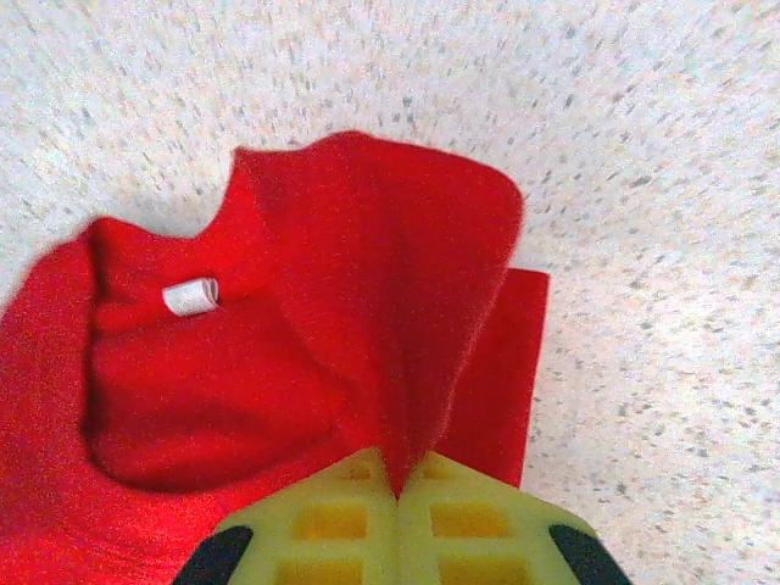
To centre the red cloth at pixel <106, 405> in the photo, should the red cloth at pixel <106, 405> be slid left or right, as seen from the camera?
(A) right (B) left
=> (A)
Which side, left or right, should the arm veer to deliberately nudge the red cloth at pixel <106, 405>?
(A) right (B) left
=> (B)
